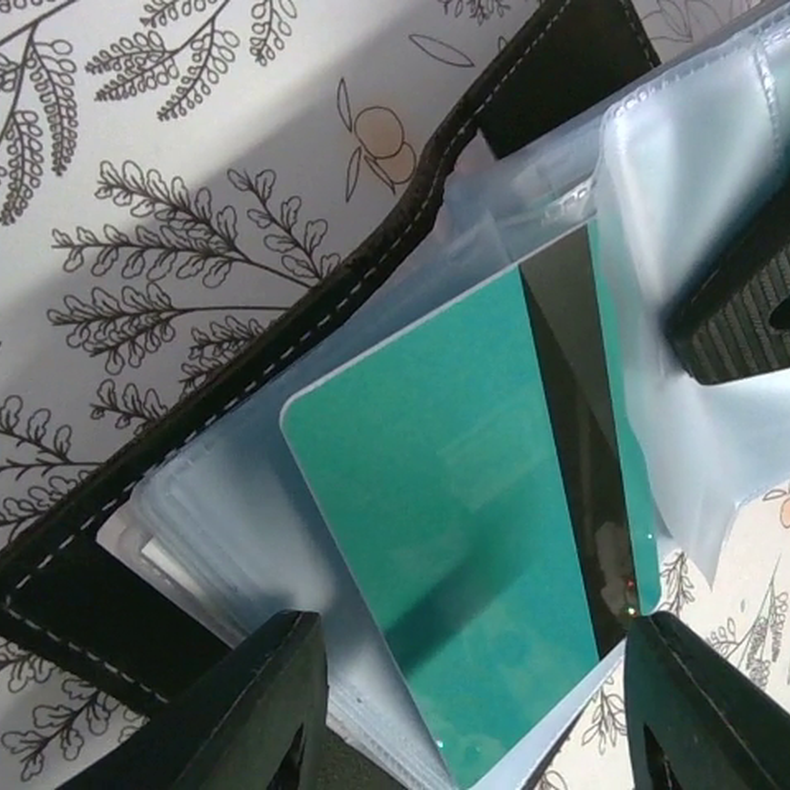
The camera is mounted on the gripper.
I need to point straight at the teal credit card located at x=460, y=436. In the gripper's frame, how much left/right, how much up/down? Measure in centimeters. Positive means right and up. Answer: [-0.3, 2.8]
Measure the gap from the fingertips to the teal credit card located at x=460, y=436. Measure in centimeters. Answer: 2.9
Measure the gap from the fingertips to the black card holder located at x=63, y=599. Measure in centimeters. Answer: 5.1
